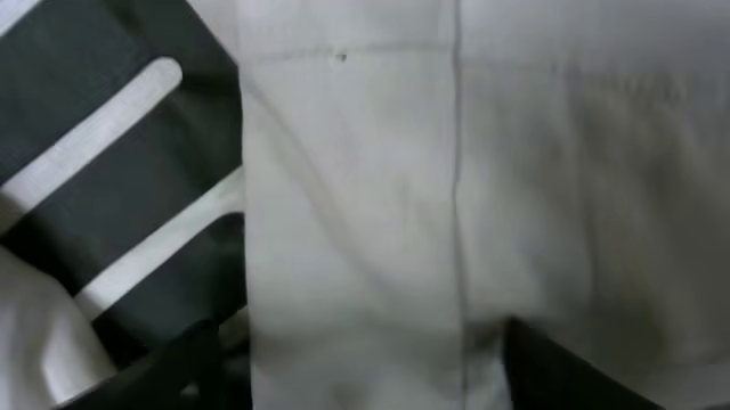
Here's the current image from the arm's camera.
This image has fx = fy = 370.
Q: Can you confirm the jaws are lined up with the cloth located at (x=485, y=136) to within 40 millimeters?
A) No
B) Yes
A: A
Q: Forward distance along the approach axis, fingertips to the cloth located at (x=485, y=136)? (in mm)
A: 14 millimeters
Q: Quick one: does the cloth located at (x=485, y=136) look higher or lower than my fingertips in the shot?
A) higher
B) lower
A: A
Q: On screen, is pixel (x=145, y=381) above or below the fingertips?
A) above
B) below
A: B
